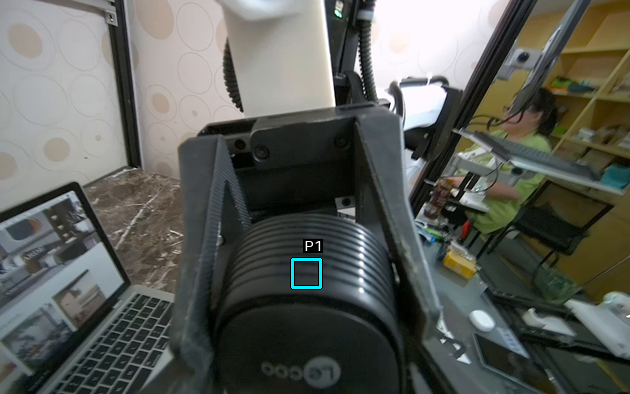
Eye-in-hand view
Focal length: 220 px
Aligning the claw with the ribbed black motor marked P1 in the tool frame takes 0.1 inches to the left and 1.9 inches up.
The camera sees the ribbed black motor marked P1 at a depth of 2.1 inches.
